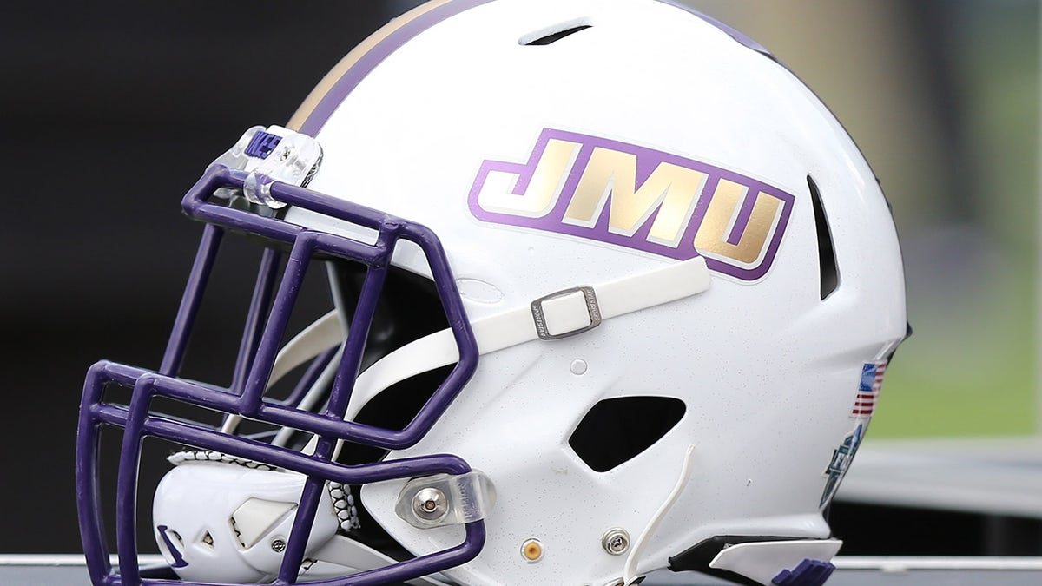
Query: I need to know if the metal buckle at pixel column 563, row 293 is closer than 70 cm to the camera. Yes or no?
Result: No.
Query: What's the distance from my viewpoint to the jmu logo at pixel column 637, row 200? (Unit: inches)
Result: Roughly 34.8 in.
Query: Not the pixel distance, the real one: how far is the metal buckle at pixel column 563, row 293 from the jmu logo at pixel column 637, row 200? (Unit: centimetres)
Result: That's roughly 5.7 cm.
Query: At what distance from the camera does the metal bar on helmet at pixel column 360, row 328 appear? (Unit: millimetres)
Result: It's roughly 856 mm from the lens.
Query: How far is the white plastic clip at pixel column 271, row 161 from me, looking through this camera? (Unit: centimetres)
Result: Looks like 90.0 cm.
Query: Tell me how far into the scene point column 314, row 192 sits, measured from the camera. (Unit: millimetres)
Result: I'd estimate 878 mm.
